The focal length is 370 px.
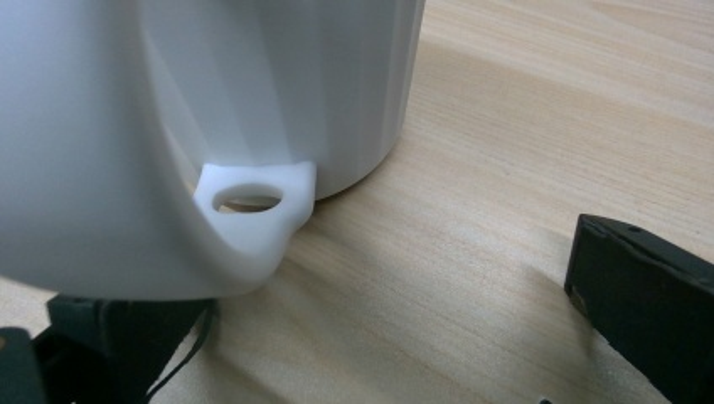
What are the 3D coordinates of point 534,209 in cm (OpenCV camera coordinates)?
(5.3, 0.2, 10.9)

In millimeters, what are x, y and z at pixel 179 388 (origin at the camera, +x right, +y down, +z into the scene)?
(-40, 42, 82)

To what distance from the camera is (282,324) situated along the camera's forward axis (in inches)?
3.55

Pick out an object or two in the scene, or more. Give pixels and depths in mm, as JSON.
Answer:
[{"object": "metal cup", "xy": [211, 127], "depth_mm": 74}]

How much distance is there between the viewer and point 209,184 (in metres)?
0.081

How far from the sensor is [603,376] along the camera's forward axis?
8.4cm

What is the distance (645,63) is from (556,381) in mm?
137

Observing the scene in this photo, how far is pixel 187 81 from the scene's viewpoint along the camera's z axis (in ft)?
0.213

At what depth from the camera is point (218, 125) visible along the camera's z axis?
7.4cm

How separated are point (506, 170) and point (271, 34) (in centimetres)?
8.6

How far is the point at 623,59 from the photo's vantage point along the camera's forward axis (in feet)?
0.486

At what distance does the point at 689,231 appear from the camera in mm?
105

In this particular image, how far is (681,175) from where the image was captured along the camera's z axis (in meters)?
0.116

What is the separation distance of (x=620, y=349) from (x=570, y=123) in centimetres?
8.9

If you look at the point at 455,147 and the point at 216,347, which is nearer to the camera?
the point at 216,347

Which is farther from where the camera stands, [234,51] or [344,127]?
[344,127]

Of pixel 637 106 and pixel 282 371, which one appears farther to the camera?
pixel 637 106

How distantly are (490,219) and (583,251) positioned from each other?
37 mm
